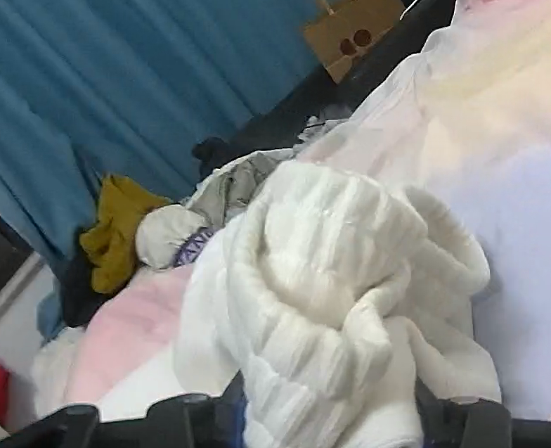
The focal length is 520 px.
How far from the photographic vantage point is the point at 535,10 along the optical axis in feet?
1.438

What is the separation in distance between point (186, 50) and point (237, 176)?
0.715m

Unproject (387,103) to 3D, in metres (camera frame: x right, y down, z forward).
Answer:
(0.110, -0.122, 0.509)

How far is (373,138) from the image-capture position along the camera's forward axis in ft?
1.471

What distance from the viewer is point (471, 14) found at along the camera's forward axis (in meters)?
0.573

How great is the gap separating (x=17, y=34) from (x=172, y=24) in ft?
1.684

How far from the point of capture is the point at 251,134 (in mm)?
1391

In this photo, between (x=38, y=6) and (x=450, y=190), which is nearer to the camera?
(x=450, y=190)

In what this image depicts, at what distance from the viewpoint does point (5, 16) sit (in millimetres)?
1439

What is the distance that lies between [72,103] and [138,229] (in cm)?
66.0

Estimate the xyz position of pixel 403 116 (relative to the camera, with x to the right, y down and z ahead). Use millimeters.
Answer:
(109, -95, 441)

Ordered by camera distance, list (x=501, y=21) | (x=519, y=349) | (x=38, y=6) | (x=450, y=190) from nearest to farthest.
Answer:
(x=519, y=349) < (x=450, y=190) < (x=501, y=21) < (x=38, y=6)

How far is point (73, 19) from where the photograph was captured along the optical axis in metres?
1.514

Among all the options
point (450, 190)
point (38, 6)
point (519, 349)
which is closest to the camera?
point (519, 349)

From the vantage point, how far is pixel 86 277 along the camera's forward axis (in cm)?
130.0

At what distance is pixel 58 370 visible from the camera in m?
1.187

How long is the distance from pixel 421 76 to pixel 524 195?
0.302 metres

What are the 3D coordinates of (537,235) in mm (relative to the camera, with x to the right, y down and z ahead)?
(115, 4, 212)

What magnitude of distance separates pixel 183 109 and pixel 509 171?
4.834 ft

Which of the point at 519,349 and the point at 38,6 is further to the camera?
the point at 38,6

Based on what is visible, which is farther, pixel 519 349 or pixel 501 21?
pixel 501 21

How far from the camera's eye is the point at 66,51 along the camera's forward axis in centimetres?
151.6

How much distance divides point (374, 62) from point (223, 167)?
47.9 cm
